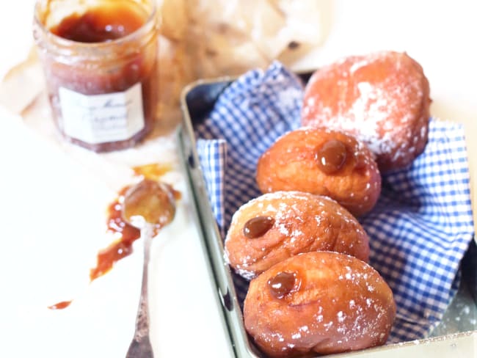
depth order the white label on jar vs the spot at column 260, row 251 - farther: The white label on jar
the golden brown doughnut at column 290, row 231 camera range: 50.5 cm
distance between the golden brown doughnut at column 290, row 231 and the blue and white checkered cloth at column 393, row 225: 9.5 cm
